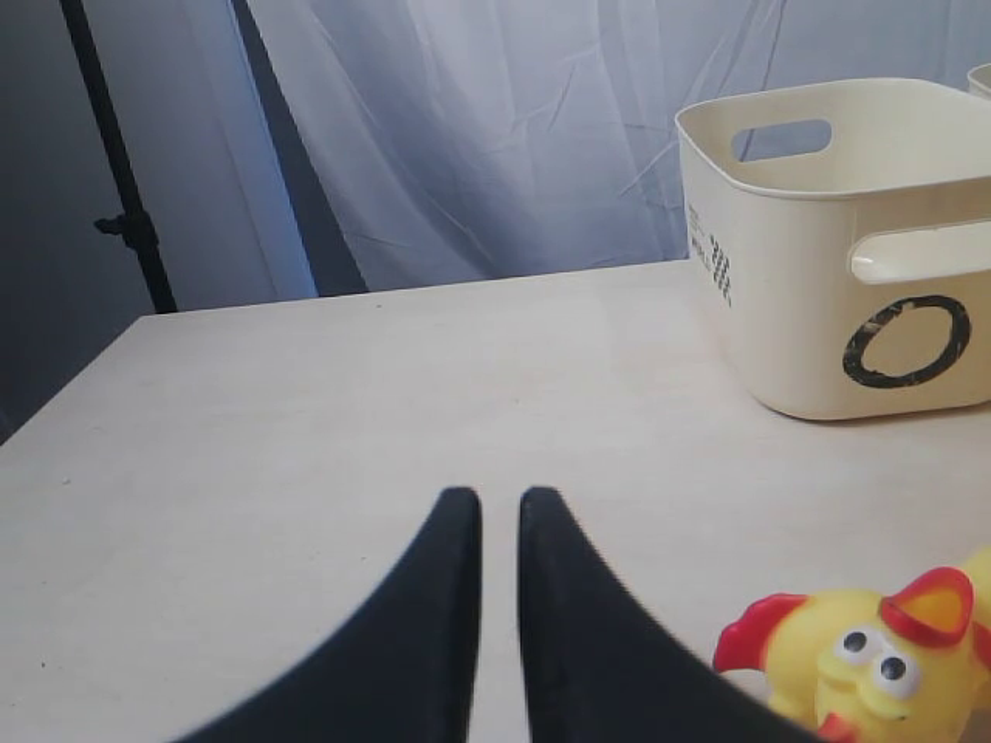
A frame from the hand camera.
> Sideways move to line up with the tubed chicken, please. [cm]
11.1 cm to the right
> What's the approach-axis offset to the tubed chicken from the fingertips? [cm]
8.2 cm
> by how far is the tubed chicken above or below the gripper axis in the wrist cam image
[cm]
10.3 cm down
